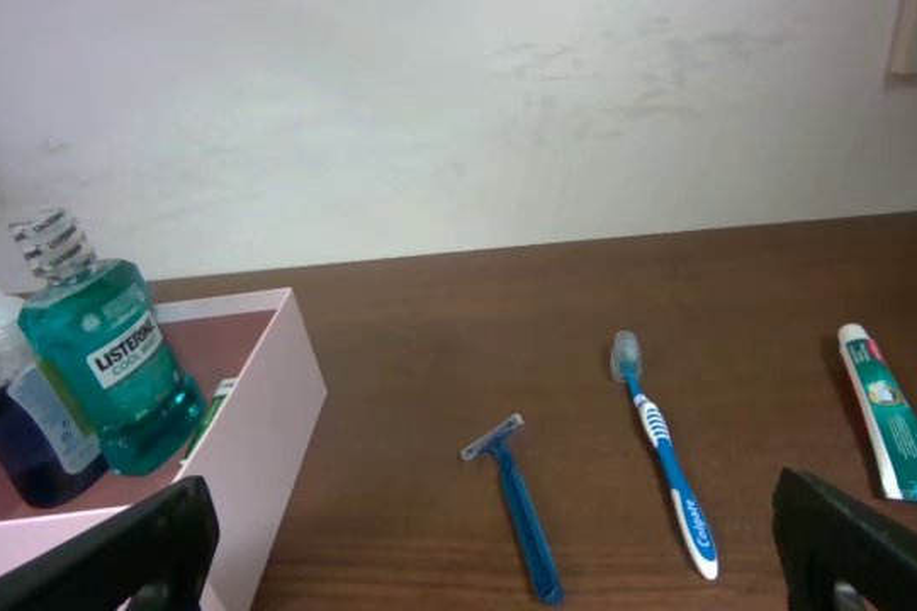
From this vantage point, how far off is the toothbrush @ (625,347) in cm?
=> 39.0
Need the left-right offset of the toothbrush @ (625,347) wrt the fingertips. Answer in cm.
=> right: 10.2
Does reaching the bottle @ (89,325) mean moving the hand left or right?
=> left
What's the forward offset of the bottle @ (89,325) from the fingertips along the tool axis in cm?
=> 21.6
